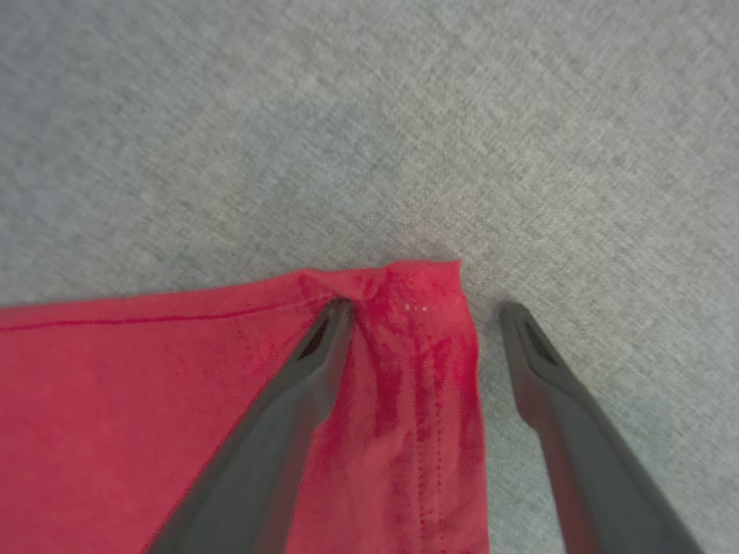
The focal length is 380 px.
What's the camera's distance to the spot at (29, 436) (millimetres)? 102 mm, roughly.
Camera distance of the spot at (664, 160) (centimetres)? The spot at (664, 160) sits about 8.0 cm away.
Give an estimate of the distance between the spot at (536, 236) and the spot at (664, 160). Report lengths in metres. Looks like 0.034 m.
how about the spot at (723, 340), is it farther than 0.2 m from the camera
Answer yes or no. no
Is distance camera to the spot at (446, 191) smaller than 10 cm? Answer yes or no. yes
